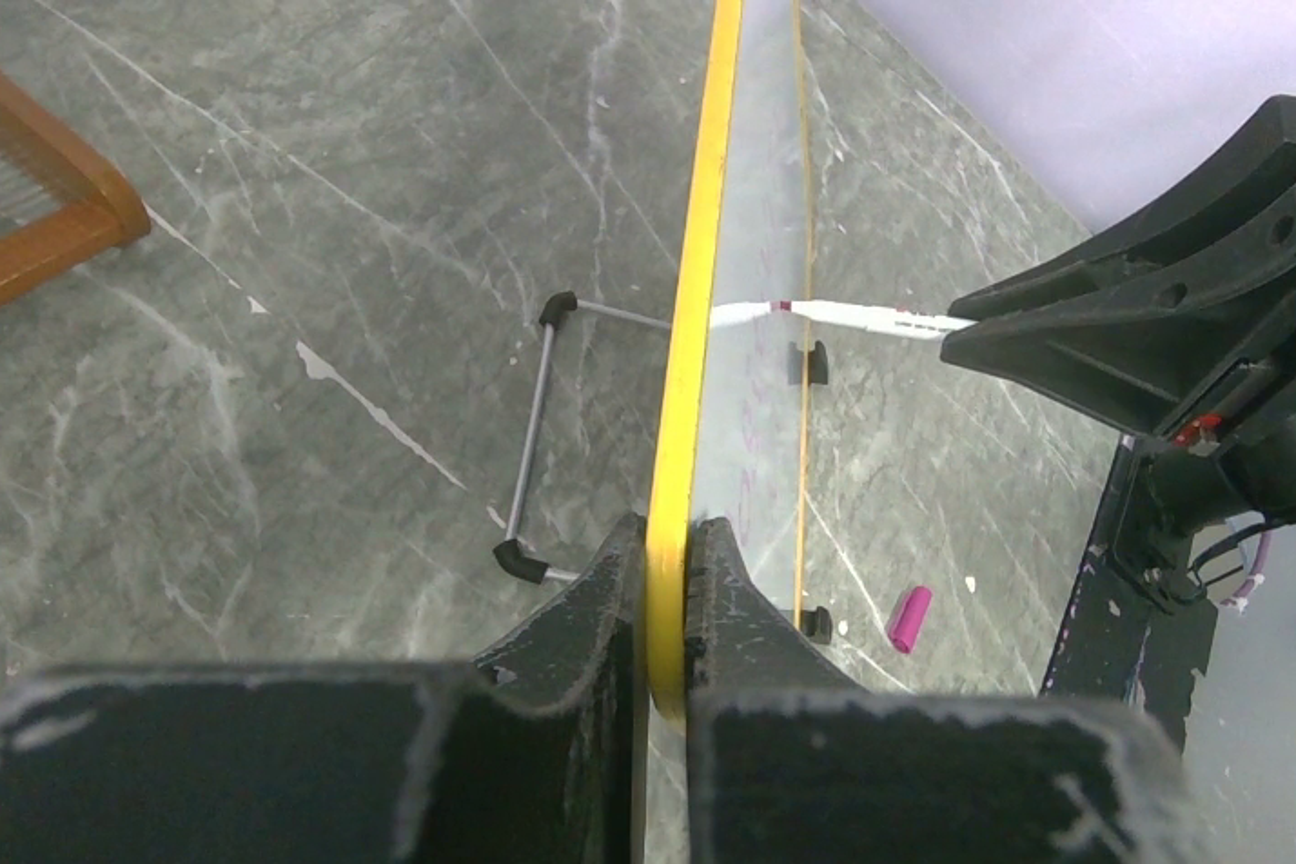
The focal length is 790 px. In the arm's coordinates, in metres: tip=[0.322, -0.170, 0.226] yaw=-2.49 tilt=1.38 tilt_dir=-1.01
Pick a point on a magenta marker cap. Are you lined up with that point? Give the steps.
Magenta marker cap: at (903, 627)
Spot straight below the gripper: (679, 532)
Error right in the picture ~ 0.235 m
Error up in the picture ~ 0.058 m (measured in the arm's xy plane; from this camera angle, the point appears below the landing spot)
Picture right, in the arm's axes = (cos(yaw), sin(yaw)) = (cos(-2.49), sin(-2.49)) = (-0.795, -0.606)
Picture up, in the arm's axes = (-sin(yaw), cos(yaw)) = (0.606, -0.795)
Move = error right * picture right + error up * picture up = 0.235 * (-0.795, -0.606) + 0.058 * (0.606, -0.795) = (-0.152, -0.189) m
New position = tip + move = (0.322, -0.170) + (-0.152, -0.189) = (0.170, -0.359) m
Distance to move = sqrt((-0.152)**2 + (-0.189)**2) = 0.243 m
Lined up (within 0.02 m)? 0.243 >= 0.02, so no
